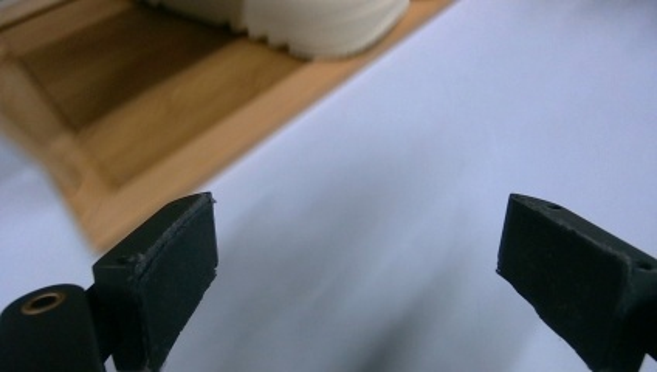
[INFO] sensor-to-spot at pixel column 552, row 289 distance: 3 inches
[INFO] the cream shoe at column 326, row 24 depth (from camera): 7 inches
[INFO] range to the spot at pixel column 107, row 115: 7 inches
